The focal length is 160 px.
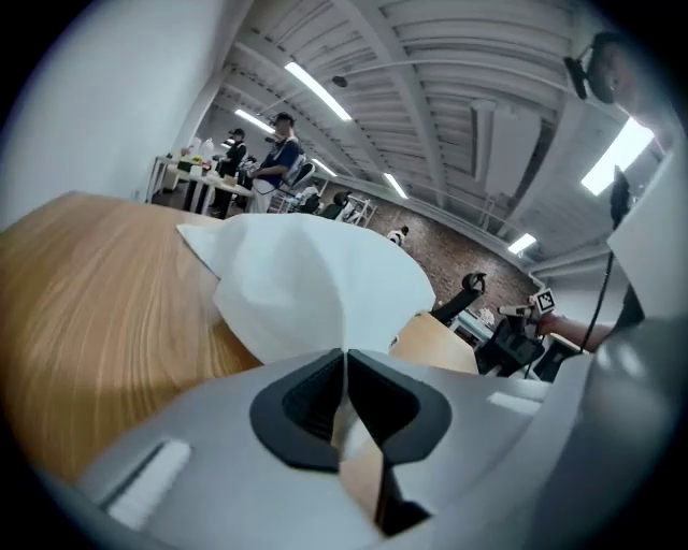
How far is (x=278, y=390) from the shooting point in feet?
0.189

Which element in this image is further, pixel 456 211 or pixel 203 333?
pixel 456 211

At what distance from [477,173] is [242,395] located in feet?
9.941

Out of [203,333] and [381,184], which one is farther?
[381,184]

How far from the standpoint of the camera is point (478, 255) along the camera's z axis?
11.682 ft

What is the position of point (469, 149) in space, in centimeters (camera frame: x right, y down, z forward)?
(196.2, -189.2, 174.4)

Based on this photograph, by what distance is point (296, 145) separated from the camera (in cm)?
144.1

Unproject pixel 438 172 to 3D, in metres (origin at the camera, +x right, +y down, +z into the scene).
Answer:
(1.862, -1.939, 2.574)

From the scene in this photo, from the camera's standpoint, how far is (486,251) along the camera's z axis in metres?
3.438

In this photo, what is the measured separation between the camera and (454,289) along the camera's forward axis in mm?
3884

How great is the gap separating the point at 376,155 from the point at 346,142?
1009mm

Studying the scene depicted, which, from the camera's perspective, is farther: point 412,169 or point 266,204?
point 412,169

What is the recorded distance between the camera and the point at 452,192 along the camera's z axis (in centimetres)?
333.4

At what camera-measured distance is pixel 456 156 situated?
2.080 metres

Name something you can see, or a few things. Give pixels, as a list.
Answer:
- cloth (313, 289)

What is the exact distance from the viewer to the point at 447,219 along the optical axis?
3.911 meters

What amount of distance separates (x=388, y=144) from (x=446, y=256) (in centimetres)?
324.3

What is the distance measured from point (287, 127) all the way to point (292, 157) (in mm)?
386
